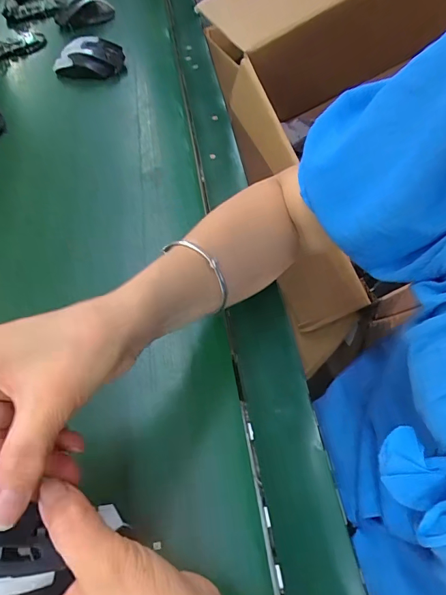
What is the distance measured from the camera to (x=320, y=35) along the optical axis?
0.54 meters

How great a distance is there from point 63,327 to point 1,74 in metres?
0.74

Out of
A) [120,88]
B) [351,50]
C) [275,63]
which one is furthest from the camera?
[120,88]

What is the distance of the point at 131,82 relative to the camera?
0.65 meters

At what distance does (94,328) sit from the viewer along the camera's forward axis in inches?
8.42

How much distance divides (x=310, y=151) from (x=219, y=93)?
1.248 ft

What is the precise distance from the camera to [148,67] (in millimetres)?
649

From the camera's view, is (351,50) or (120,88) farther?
(120,88)

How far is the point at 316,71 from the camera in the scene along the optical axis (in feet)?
2.00

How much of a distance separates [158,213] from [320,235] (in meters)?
0.19

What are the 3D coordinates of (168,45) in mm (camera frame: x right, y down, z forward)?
(-91, -418, 685)

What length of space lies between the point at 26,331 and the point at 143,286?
0.07 m

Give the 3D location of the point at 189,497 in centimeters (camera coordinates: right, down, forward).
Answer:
(-3.0, 17.5, 36.2)

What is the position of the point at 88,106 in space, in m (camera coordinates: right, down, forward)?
(-0.235, -0.334, 0.723)

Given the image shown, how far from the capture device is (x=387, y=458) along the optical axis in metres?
0.28

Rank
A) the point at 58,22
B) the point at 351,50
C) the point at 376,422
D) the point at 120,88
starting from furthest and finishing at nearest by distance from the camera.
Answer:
the point at 58,22, the point at 120,88, the point at 351,50, the point at 376,422

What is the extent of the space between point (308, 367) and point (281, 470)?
33.8cm

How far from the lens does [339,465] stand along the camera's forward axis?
1.460 ft

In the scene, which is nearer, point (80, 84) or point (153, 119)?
point (153, 119)

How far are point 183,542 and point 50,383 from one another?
9.02 inches

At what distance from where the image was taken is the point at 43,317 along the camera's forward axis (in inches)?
8.40

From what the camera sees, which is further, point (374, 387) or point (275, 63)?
point (275, 63)

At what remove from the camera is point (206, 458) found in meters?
0.37
